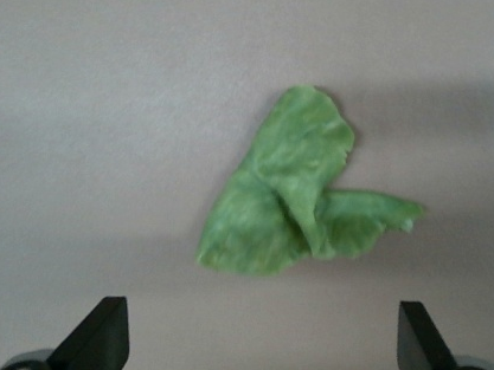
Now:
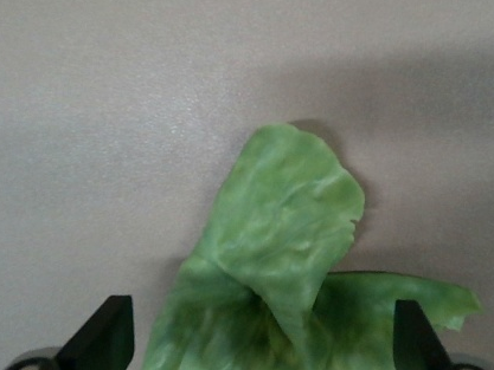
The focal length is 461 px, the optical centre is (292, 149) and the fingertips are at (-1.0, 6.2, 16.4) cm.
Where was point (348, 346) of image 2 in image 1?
[337, 235]
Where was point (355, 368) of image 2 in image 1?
[341, 247]
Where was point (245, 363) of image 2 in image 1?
[270, 239]
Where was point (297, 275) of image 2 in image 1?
[308, 182]
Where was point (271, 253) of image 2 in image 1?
[292, 168]
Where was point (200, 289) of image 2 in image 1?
[243, 190]
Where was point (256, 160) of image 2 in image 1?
[287, 107]
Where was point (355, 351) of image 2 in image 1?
[342, 238]
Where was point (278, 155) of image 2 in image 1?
[302, 105]
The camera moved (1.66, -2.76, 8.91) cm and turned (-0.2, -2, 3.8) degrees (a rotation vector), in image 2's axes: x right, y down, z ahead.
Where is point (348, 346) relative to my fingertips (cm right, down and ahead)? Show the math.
In image 1: (337, 235)
Lens distortion: small
Corrected for the turn = (337, 235) rotated by (0.2, 2, -3.8) degrees = (359, 230)
Parallax in y = 230 - 346 = -116 px
Pixels from centre = 230 - 149 = 81 px
Depth = (focal length * move down - pixels from centre * move ahead) / parallax = (461 * (-2.76) - 81 * 8.91) / (-116) = (-1272.36 - 721.71) / (-116) = -1994.07 / (-116) = 17.2 cm
Right of the camera = (x - centre x) * depth / focal length = (348 - 292) * 17.2 / 461 = 2.1 cm
Down from the camera = (y - centre y) * depth / focal length = (346 - 149) * 17.2 / 461 = 7.4 cm
Offset = (right, down, depth) - fingertips = (2.1, 7.4, 17.2) - (-1.0, 6.2, 16.4) = (3.1, 1.2, 0.8) cm
Would closing now pinch that exact spot? maybe
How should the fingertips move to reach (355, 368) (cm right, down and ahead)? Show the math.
In image 1: (341, 247)
Lens distortion: small
Corrected for the turn = (341, 247) rotated by (0.2, 2, -3.8) degrees = (364, 242)
Parallax in y = 242 - 368 = -126 px
Pixels from centre = 242 - 149 = 93 px
Depth = (focal length * move down - pixels from centre * move ahead) / parallax = (461 * (-2.76) - 93 * 8.91) / (-126) = (-1272.36 - 828.63) / (-126) = -2100.99 / (-126) = 16.7 cm
Right of the camera = (x - centre x) * depth / focal length = (355 - 292) * 16.7 / 461 = 2.3 cm
Down from the camera = (y - centre y) * depth / focal length = (368 - 149) * 16.7 / 461 = 7.9 cm
Offset = (right, down, depth) - fingertips = (2.3, 7.9, 16.7) - (-1.0, 6.2, 16.4) = (3.3, 1.7, 0.3) cm
Would closing now pinch that exact spot? no
